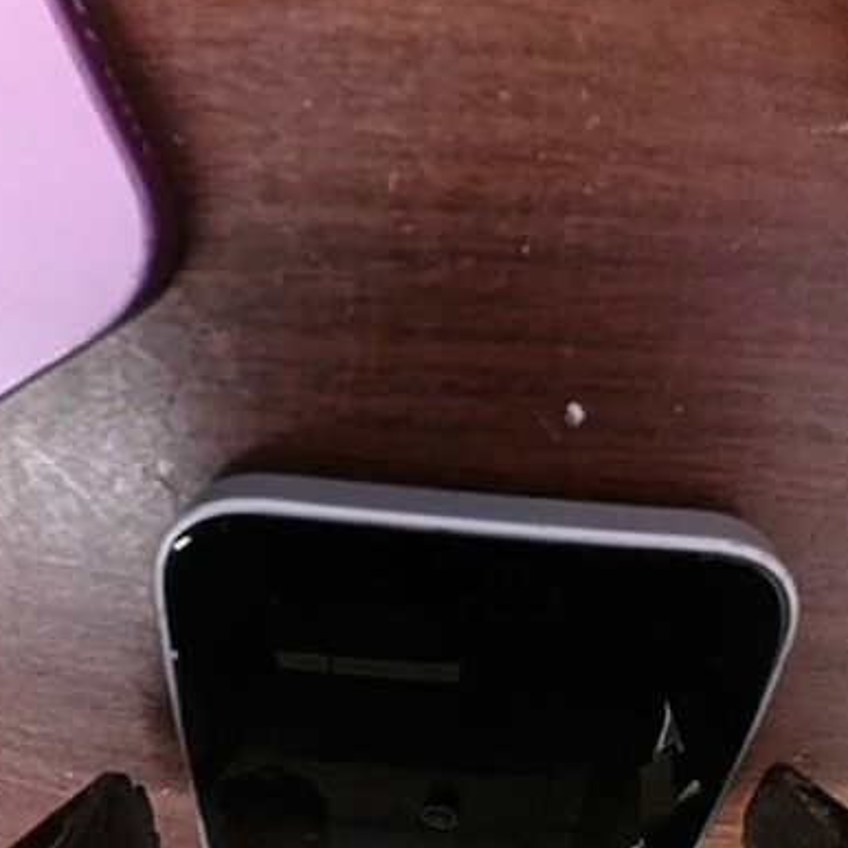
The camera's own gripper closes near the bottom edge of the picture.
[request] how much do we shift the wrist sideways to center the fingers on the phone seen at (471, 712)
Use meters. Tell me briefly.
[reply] 0.003 metres right.
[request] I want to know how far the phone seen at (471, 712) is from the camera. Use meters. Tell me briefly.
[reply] Its depth is about 0.085 metres.
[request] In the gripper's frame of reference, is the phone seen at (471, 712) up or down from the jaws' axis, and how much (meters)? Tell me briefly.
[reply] Estimate: 0.021 metres up.
